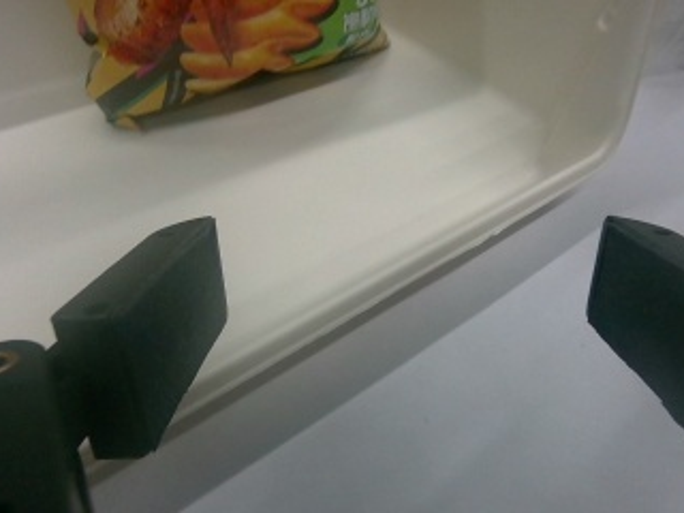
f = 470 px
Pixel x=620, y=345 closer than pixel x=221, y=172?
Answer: Yep
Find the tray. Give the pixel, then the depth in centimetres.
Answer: x=522, y=161, 20.3 centimetres
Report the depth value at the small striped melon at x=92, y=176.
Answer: I can't spot any small striped melon.
